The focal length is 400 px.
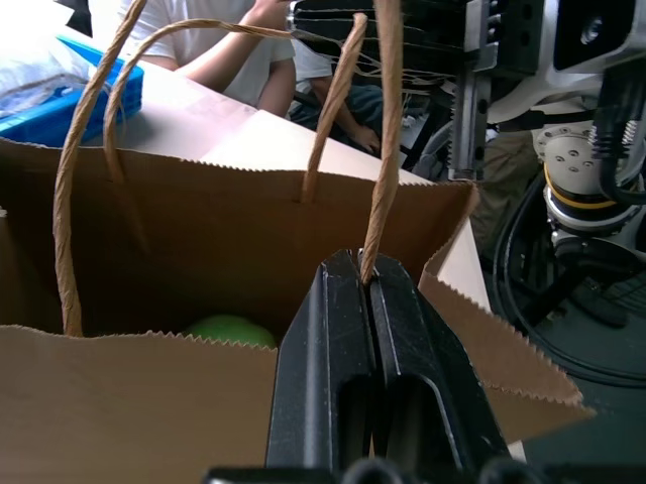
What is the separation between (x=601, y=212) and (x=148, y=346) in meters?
0.345

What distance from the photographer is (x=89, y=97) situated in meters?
0.151

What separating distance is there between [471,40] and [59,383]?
0.627 feet

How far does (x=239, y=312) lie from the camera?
252 millimetres

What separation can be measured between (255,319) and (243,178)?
4.29 inches

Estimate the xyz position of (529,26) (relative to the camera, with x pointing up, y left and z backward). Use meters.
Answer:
(0.083, -0.080, -0.152)

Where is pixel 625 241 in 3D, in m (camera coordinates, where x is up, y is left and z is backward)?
(0.000, -0.252, -0.328)

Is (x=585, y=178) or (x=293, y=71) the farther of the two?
(x=293, y=71)

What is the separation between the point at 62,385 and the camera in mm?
129

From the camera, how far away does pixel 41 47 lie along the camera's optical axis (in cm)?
37.2

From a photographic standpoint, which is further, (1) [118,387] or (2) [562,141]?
(2) [562,141]

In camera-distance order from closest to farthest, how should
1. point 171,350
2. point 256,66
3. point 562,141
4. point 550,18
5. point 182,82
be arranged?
point 171,350 → point 550,18 → point 562,141 → point 182,82 → point 256,66

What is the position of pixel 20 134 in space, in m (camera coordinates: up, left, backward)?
(0.086, 0.241, -0.317)

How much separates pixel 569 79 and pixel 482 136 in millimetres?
47

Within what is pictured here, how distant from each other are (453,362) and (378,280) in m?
0.021

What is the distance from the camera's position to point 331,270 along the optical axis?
79 millimetres

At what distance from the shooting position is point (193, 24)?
17.1cm

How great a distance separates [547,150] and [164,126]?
41.9 centimetres

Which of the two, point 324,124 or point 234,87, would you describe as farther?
point 234,87

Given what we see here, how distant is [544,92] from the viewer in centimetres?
17.3

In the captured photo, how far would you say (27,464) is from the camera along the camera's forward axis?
0.158 meters

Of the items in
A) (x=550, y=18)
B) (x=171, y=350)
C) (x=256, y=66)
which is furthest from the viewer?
(x=256, y=66)

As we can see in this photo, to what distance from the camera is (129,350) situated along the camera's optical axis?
0.114 meters
